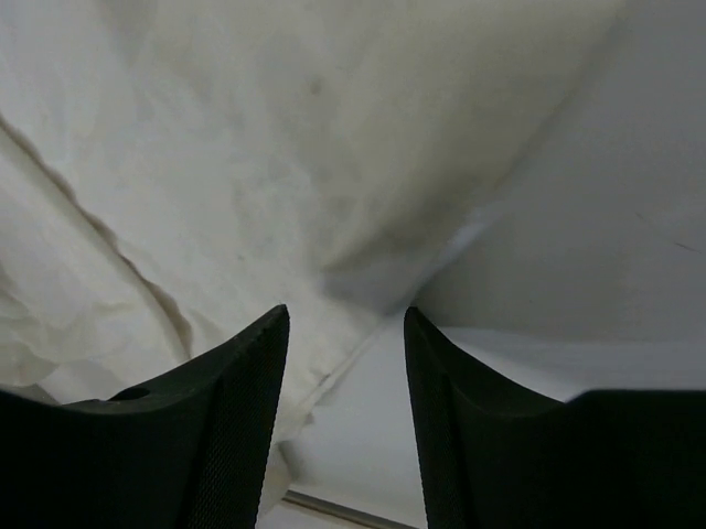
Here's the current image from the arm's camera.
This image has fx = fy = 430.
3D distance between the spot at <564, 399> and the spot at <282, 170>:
4.5 inches
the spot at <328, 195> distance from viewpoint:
5.0 inches
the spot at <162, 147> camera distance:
5.8 inches
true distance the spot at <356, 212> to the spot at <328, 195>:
0.4 inches
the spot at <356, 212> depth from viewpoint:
5.0 inches
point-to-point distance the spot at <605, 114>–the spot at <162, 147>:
5.2 inches
